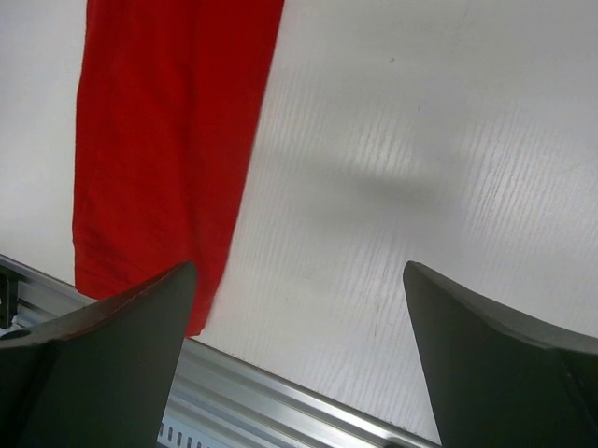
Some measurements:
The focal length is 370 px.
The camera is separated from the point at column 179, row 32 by 10.7 inches.
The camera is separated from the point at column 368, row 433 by 11.5 inches.
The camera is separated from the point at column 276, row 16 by 9.9 inches.
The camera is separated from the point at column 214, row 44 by 10.5 inches.
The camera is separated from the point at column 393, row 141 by 9.6 inches.
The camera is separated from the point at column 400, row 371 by 10.8 inches.
